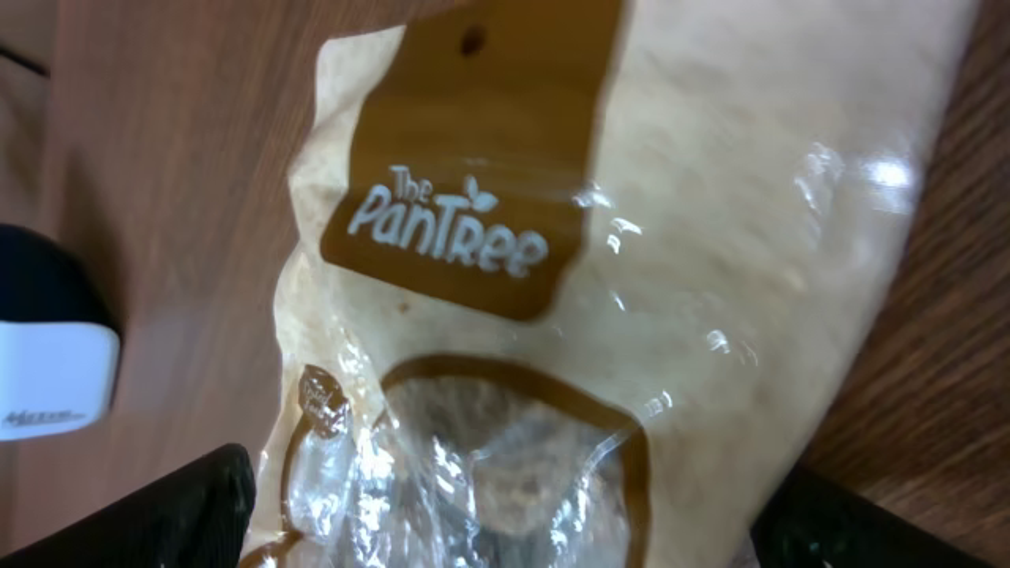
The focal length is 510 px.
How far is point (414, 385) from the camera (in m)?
0.110
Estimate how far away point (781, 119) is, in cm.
8.4
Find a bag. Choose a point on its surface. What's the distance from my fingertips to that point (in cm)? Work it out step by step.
Where the fingertips would meet: pixel (498, 471), depth ~ 9.5 cm
Bag: pixel (605, 180), depth ~ 9.2 cm
Forward = object depth - fingertip depth = 9.2 - 9.5 = -0.3 cm
Right of the fingertips ~ 1.9 cm
Down from the fingertips ~ -5.3 cm
Total distance = sqrt(forward**2 + right**2 + down**2) = sqrt((-0.3)**2 + 1.9**2 + (-5.3)**2) = 5.6 cm
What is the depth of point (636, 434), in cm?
9.0
